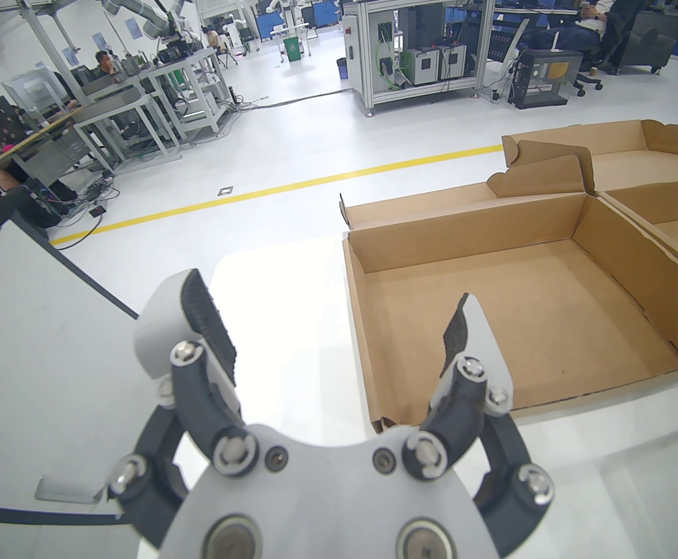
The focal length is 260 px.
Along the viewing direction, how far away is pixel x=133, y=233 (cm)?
207.1 cm.

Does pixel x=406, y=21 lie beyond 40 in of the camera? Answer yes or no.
Yes.

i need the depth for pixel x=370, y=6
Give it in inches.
79.1 in.

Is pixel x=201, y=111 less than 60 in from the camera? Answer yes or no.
No.

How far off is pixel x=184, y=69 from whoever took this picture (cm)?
262.8 cm.

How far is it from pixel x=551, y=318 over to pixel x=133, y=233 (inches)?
104.8 in.

